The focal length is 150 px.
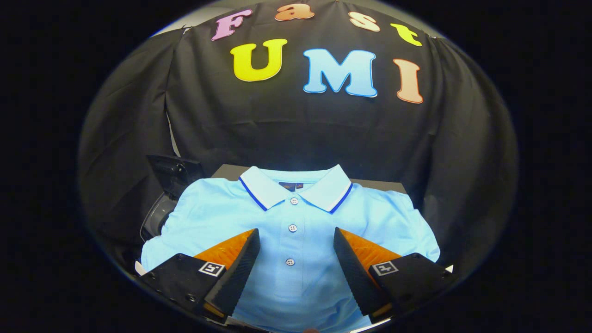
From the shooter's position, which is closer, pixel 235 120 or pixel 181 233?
pixel 181 233

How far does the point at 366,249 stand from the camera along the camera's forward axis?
0.319ft

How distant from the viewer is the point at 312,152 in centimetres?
82.3

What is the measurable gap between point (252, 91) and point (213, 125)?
32.5cm

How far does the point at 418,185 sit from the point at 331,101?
2.292 feet

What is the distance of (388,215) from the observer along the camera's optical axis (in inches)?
6.22

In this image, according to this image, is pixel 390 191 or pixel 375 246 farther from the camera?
pixel 390 191

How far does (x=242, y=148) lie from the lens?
2.777ft

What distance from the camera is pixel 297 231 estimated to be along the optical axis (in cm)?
15.3

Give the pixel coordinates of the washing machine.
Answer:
[159, 212]

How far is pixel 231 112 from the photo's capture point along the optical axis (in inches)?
28.50

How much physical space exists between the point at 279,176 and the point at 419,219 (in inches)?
9.16

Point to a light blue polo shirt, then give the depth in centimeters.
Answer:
[296, 217], 16.9 centimeters

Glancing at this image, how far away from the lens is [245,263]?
3.63 inches

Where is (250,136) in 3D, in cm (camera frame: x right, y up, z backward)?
(-28.2, 23.3, -80.4)

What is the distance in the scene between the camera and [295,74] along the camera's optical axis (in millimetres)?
597

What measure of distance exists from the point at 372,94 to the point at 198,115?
0.956m

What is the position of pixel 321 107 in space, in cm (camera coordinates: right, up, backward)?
(10.2, 36.6, -67.1)

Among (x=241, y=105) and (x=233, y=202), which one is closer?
(x=233, y=202)
